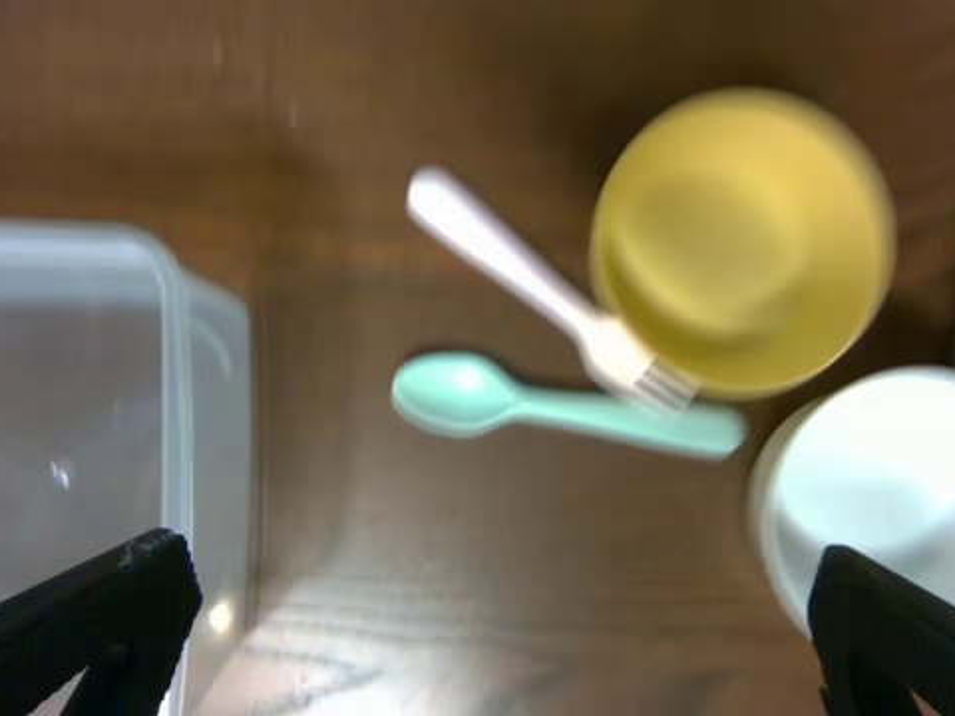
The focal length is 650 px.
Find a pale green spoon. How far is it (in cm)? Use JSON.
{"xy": [456, 396], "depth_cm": 28.9}
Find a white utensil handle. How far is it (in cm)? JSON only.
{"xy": [448, 211], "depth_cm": 29.7}
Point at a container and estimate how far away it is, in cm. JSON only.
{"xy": [58, 374], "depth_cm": 29.4}
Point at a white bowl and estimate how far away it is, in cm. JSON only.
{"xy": [908, 470], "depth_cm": 29.8}
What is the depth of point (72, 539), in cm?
29.3
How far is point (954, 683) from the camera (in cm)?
6.6
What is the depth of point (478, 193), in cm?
30.0
